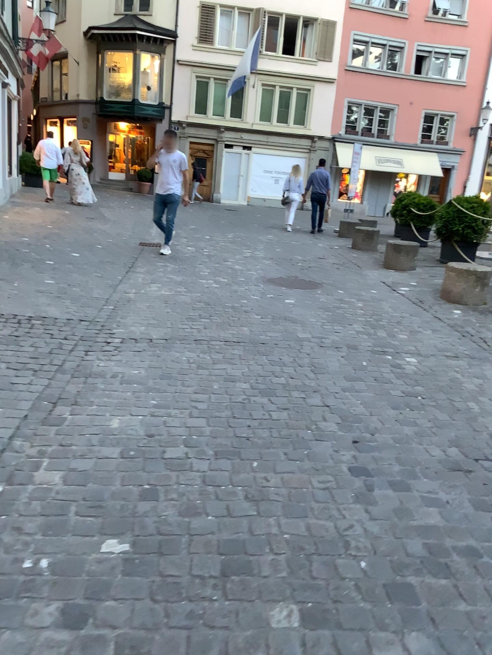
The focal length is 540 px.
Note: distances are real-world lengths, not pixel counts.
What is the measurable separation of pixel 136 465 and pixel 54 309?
2.54 metres

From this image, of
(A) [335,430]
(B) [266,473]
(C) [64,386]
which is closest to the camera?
(B) [266,473]

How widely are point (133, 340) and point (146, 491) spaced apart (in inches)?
76.5

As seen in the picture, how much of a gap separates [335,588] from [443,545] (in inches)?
19.4

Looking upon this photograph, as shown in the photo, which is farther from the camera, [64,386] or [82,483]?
[64,386]

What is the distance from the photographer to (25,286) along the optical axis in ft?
16.1

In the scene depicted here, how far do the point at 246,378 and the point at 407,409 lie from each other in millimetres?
966

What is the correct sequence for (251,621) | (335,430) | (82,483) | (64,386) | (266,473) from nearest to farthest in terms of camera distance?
(251,621)
(82,483)
(266,473)
(335,430)
(64,386)

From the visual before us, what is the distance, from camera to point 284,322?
4.65 metres

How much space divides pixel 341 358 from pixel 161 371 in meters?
1.30

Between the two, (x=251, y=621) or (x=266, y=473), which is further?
(x=266, y=473)

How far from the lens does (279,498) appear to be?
2.11 meters

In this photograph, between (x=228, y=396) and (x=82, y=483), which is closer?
(x=82, y=483)

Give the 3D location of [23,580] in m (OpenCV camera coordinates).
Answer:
(-0.67, 0.78, 1.62)

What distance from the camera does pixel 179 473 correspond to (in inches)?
88.2

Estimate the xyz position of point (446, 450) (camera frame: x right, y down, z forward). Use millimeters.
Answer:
(983, 637, 2645)

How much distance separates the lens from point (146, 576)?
1670 millimetres

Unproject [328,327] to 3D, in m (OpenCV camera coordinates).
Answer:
(0.71, 0.06, 4.62)

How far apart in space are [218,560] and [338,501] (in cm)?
59

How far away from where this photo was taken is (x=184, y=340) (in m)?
3.99

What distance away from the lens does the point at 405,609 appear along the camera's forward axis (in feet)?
5.27

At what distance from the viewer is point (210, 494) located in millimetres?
2111

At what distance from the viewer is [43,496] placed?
2039 mm
